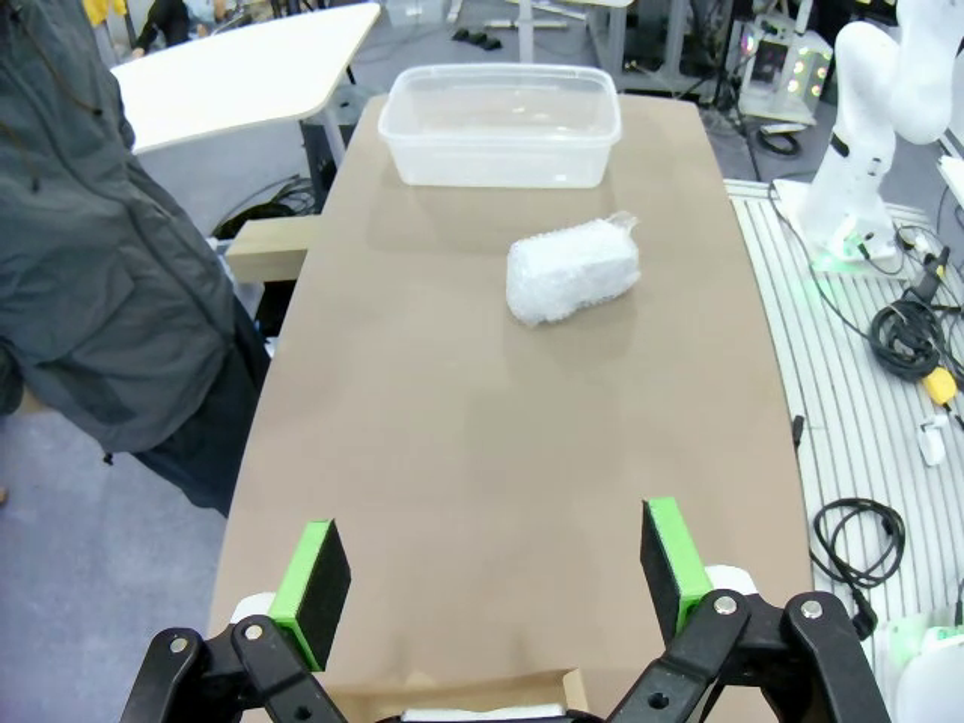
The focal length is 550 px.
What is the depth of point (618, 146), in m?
0.80
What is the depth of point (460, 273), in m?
0.68
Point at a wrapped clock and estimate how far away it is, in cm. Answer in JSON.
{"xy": [573, 271], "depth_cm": 57.2}
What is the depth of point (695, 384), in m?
0.58
